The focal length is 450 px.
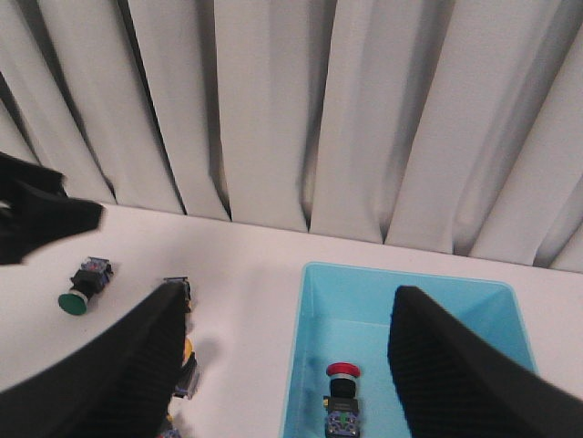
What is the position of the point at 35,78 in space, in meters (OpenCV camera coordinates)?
(-0.323, -0.165, 0.579)

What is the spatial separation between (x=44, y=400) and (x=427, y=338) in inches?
2.68

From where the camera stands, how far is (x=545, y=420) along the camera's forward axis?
61mm

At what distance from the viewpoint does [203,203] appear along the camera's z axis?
2.302 feet

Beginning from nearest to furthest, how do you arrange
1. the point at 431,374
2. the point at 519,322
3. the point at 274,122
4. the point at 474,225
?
the point at 431,374 → the point at 519,322 → the point at 274,122 → the point at 474,225

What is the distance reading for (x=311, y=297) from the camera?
1.833 ft

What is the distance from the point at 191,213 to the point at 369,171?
0.30 meters

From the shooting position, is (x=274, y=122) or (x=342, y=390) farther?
(x=274, y=122)

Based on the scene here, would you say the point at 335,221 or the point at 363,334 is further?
the point at 335,221

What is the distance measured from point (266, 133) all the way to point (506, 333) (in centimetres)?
35.7

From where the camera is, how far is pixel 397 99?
514 millimetres

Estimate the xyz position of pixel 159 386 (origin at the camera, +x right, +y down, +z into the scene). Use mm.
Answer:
(-27, 37, 95)

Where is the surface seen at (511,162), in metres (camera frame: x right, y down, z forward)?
(0.272, -0.055, 0.552)

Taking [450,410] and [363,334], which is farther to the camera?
[363,334]

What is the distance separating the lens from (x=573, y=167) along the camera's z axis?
50.5cm

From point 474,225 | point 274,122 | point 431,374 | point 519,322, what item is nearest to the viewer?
point 431,374

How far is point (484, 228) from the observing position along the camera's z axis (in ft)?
2.06

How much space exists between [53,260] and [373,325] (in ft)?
1.50

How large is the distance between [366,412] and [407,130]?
0.33 m

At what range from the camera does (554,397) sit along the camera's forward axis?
0.07m

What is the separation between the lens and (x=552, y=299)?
0.62 m

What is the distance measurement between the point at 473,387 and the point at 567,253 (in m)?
0.66

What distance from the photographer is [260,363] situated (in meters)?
0.55
